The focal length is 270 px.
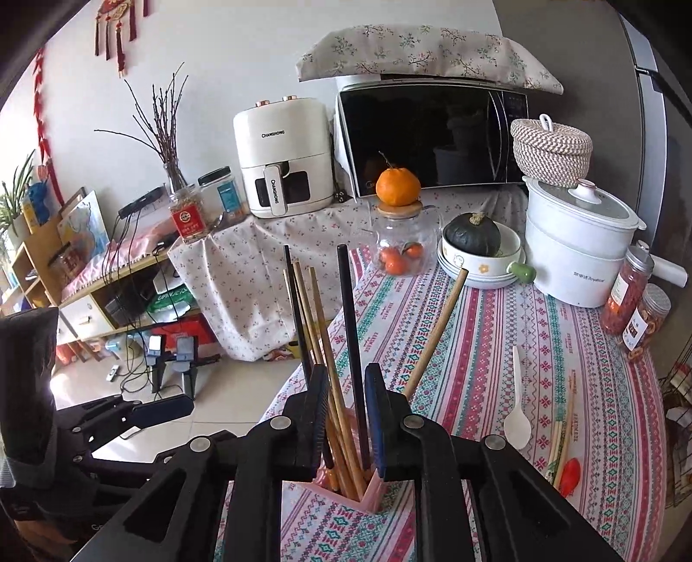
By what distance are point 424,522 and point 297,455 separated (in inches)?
1.56

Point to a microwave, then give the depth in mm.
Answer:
(432, 133), 455 mm

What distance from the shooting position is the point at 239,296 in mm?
680

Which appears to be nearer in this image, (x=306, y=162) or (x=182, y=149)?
(x=306, y=162)

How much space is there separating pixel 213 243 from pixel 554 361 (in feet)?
2.485

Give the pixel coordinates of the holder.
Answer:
[346, 488]

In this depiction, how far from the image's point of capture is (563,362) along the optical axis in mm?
280

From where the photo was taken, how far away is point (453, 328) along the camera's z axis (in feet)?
1.233

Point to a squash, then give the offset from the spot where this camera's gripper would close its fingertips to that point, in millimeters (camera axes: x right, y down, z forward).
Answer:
[475, 242], offset (207, -137, 262)

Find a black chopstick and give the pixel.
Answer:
[353,337]

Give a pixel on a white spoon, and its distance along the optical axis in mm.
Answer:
(516, 416), 242 mm

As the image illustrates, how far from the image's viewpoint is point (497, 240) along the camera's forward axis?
0.393 m

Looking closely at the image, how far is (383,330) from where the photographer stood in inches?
15.75

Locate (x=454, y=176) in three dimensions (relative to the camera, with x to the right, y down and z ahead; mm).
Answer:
(241, -289, 520)

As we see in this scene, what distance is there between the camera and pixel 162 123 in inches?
21.34

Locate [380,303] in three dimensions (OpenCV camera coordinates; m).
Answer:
(0.055, -0.002, 0.446)

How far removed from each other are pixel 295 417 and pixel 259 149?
597 mm

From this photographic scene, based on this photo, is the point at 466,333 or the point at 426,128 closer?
the point at 466,333

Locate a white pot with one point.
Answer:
(581, 247)

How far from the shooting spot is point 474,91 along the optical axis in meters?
0.379

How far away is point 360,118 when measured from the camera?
0.428m

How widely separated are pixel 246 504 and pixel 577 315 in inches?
19.77

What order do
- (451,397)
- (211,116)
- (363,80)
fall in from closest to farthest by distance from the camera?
(451,397) < (363,80) < (211,116)
